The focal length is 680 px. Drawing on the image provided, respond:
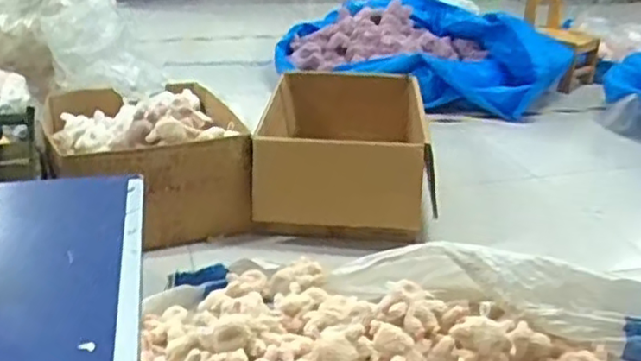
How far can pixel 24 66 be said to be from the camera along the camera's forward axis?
80.53 inches

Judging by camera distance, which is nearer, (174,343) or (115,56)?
(174,343)

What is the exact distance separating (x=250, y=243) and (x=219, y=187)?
0.191 m

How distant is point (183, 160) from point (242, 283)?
416mm

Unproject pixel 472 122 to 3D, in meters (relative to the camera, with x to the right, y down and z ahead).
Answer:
(0.602, -0.232, 2.709)

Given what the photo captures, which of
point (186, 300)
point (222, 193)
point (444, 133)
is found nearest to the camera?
point (186, 300)

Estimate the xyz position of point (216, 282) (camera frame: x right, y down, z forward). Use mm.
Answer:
(-232, 228, 1521)

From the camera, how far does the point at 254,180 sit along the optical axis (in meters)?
1.744

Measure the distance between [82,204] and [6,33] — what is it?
52.69 inches

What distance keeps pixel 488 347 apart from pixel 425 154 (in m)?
0.667

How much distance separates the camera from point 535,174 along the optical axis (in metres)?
2.266

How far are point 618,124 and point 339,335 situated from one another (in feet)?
6.367

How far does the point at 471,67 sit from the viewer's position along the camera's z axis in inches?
109.18

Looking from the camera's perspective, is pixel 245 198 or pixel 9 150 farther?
pixel 245 198

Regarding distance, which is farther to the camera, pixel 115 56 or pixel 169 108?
pixel 115 56

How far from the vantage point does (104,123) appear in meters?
1.951

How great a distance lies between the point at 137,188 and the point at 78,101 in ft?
4.000

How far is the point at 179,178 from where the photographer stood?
5.590 ft

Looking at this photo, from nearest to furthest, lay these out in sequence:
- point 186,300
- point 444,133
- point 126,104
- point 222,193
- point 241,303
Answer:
point 241,303
point 186,300
point 222,193
point 126,104
point 444,133

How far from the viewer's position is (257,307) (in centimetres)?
124.8

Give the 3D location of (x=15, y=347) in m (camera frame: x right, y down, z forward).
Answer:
(-0.261, 0.143, 0.584)

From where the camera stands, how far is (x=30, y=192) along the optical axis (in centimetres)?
86.9

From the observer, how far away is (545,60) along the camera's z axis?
276.2 centimetres
